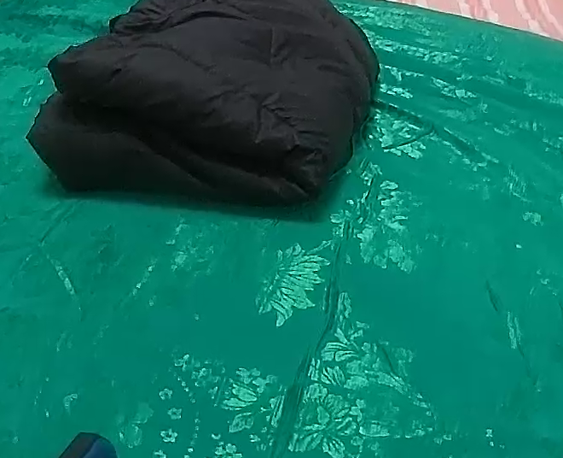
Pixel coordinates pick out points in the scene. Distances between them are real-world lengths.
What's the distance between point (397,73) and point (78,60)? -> 19.0 inches
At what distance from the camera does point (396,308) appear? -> 15.3 inches
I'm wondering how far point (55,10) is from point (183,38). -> 26.6 inches
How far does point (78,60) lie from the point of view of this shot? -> 17.8 inches
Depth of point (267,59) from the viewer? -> 19.8 inches
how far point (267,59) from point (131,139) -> 6.0 inches
